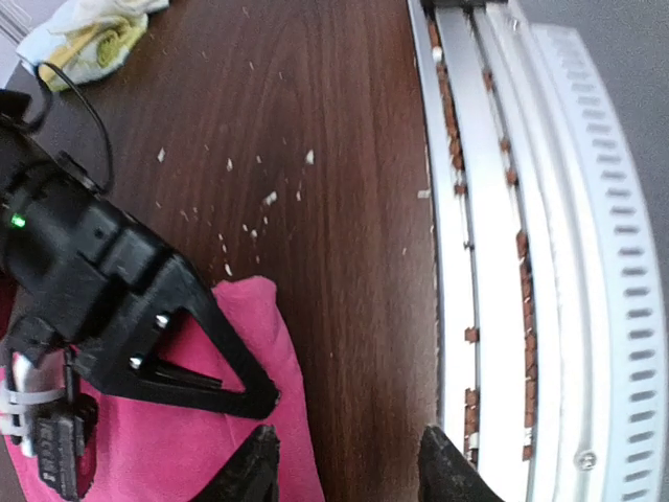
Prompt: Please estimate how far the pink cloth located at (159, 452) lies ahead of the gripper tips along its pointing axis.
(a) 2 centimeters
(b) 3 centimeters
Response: b

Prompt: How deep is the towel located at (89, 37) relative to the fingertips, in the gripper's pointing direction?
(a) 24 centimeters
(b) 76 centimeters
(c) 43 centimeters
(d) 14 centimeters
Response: a

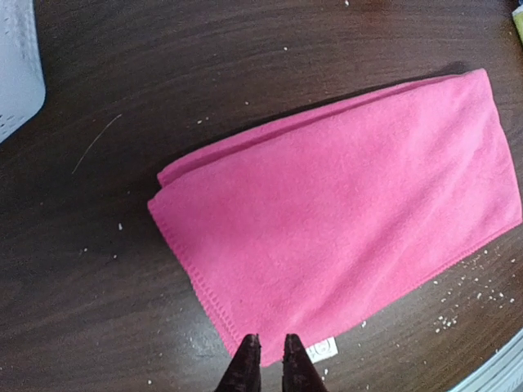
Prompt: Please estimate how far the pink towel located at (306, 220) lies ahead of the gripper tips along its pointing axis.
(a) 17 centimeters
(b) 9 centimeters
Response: b

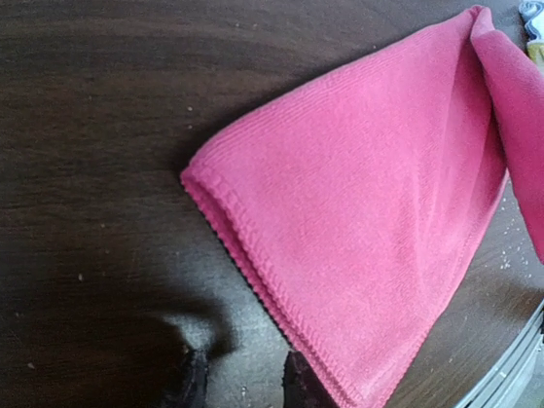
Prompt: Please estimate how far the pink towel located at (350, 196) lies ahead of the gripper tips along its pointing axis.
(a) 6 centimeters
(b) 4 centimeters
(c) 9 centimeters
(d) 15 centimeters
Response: a

